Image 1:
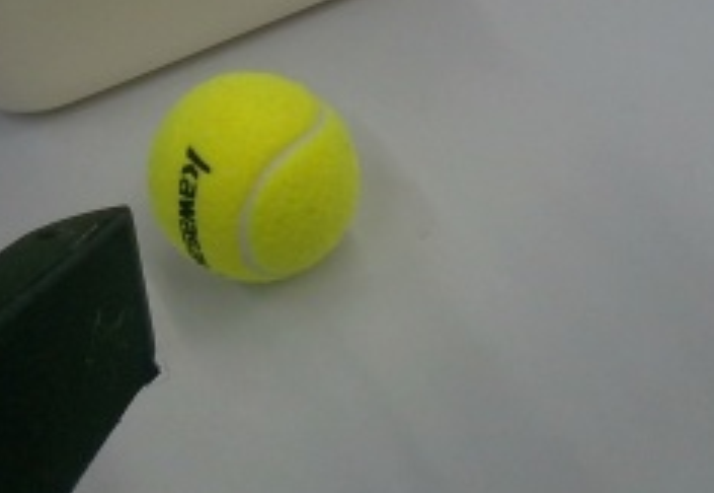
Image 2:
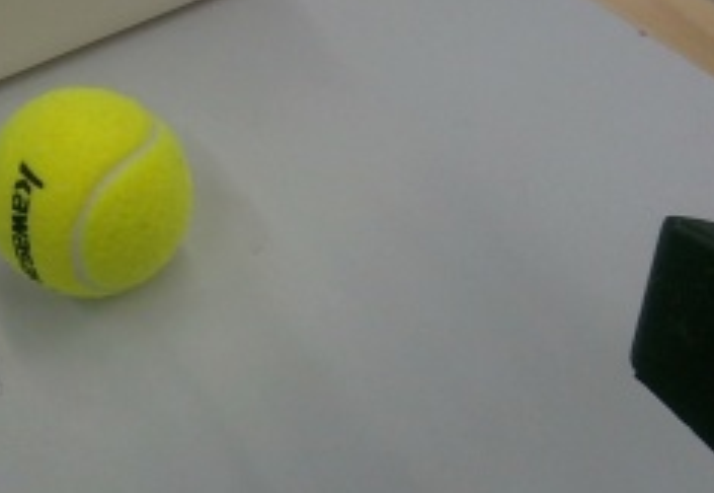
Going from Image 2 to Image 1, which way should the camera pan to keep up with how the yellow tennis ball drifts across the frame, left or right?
Right.
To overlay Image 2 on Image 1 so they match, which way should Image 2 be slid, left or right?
Right.
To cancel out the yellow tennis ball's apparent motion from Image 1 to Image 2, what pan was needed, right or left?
Left.
